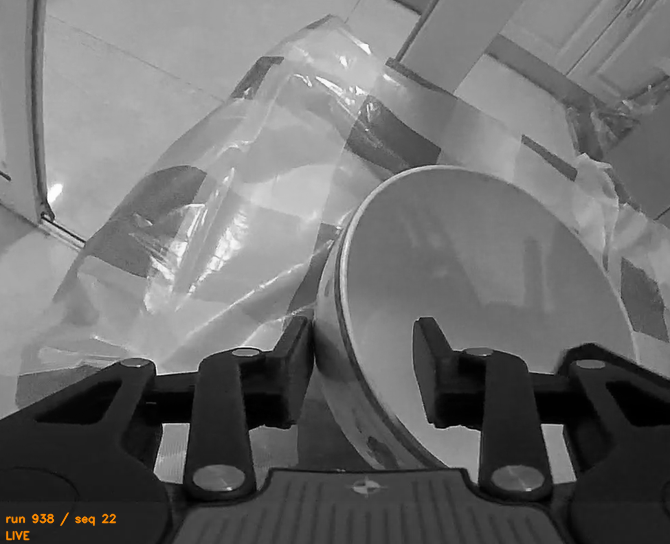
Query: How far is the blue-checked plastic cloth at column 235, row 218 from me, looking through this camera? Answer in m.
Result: 0.188
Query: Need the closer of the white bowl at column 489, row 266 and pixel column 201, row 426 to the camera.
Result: pixel column 201, row 426
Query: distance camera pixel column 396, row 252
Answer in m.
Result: 0.174
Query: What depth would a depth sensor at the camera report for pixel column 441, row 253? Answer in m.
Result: 0.182
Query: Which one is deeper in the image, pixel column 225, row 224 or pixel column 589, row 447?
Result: pixel column 225, row 224
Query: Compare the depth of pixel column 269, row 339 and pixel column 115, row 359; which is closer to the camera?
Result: pixel column 115, row 359
